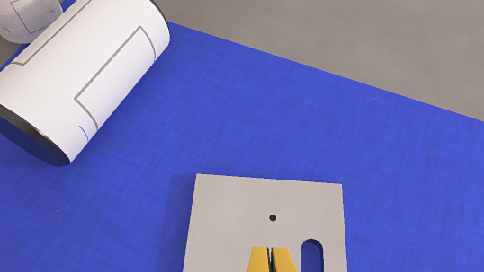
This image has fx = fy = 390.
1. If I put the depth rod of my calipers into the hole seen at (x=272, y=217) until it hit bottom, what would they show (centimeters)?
0.8
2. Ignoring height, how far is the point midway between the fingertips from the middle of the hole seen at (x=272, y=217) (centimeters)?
4.7
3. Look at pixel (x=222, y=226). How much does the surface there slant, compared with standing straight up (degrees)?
90
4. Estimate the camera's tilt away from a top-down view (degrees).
29
